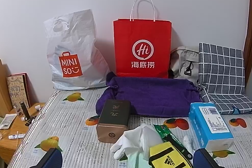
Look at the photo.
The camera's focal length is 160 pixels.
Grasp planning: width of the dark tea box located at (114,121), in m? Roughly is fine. Best guess: 0.08 m.
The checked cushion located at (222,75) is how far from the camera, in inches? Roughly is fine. Looks like 23 in.
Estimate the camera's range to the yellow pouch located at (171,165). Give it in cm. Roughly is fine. It's about 31 cm away.
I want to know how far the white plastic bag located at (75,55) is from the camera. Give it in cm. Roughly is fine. Around 52 cm.
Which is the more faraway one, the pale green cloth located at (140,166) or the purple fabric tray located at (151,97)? It would be the purple fabric tray.
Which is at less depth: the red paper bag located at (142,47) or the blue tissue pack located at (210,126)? Pretty sure it's the blue tissue pack.
